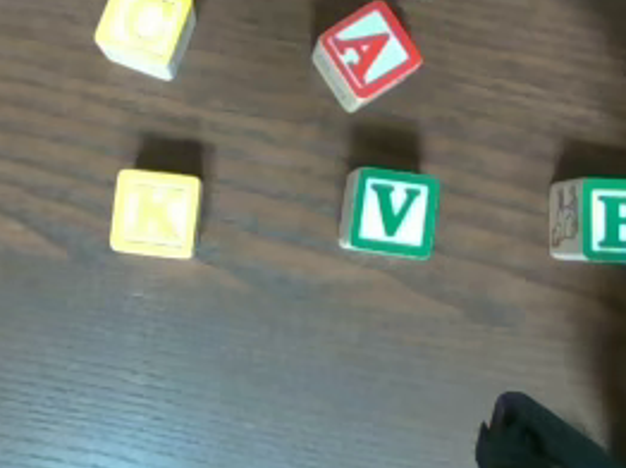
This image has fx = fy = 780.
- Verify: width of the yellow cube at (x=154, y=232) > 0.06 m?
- No.
